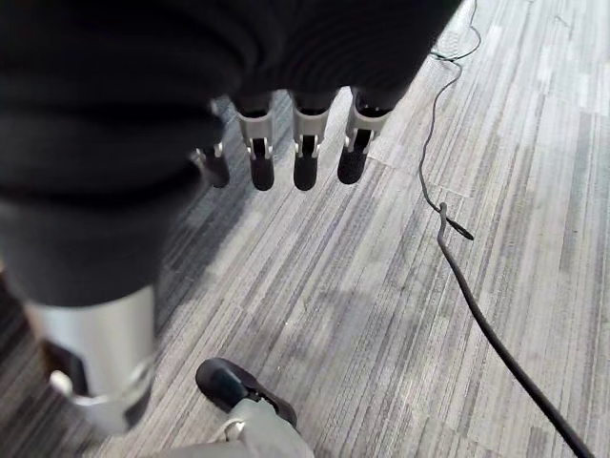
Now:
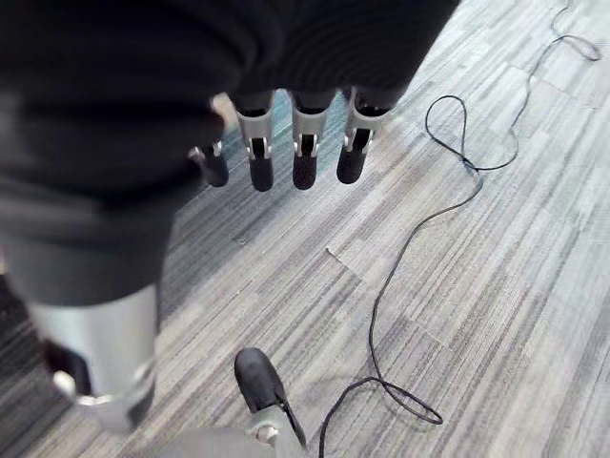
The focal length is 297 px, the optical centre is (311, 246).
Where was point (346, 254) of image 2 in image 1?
hidden
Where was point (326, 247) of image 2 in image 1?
hidden
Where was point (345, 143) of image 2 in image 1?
on the gripper
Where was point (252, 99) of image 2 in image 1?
on the gripper
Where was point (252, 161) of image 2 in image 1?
on the gripper
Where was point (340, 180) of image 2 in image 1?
on the gripper
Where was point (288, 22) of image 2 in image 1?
on the gripper
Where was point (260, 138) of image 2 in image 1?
on the gripper
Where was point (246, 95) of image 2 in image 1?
on the gripper
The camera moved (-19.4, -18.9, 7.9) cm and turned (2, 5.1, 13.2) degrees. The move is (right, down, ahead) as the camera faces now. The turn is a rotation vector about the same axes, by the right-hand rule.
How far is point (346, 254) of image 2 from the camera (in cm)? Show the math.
Same point in image 1: hidden, so can't triangulate
Depth ≈ 69.2 cm
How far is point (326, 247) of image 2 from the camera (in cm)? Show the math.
Same point in image 1: hidden, so can't triangulate
Depth ≈ 70.2 cm
